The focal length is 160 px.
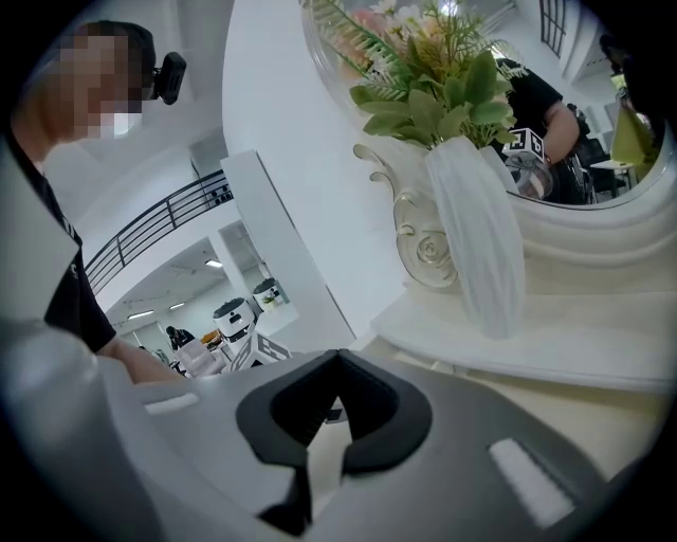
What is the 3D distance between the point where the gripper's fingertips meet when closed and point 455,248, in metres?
0.145

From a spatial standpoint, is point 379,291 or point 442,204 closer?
point 442,204

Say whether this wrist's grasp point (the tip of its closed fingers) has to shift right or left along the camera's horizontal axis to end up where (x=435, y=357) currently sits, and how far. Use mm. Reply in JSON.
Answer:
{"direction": "right", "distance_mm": 130}

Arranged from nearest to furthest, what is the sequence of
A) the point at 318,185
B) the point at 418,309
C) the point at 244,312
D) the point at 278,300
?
the point at 418,309, the point at 318,185, the point at 278,300, the point at 244,312

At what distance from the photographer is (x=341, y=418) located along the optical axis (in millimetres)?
163

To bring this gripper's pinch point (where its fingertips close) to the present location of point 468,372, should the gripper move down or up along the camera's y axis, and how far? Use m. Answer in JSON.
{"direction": "down", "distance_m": 0.101}

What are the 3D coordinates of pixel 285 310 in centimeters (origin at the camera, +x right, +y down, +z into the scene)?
(-44.9, 33.5, 128.8)

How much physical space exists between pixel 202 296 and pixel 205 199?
113.13 inches

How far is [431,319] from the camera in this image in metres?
0.233

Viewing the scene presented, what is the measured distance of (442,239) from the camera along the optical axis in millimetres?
217

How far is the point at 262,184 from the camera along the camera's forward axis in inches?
36.14

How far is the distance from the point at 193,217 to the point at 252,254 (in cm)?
181.1

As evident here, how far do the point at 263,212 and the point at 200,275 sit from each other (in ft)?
14.696

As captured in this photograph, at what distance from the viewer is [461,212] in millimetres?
111

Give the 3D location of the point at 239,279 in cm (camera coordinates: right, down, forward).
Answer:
(-183.9, 17.0, 270.3)

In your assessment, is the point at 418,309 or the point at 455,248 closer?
the point at 455,248

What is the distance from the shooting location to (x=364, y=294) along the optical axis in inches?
25.79

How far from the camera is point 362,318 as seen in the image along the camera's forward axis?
0.819m

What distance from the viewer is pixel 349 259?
2.000 feet

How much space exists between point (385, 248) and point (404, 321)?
0.662ft

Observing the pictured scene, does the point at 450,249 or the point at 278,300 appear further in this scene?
the point at 278,300

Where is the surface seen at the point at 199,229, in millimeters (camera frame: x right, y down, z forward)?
(-2702, -810, 2485)

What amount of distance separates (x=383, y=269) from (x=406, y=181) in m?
0.271

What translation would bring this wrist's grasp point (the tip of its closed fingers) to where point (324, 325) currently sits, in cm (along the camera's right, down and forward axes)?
(-8.8, 30.9, 91.8)

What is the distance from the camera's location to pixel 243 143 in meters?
1.094

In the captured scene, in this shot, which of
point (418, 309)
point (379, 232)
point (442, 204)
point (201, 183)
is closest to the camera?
point (442, 204)

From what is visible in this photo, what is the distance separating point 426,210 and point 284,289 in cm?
88.2
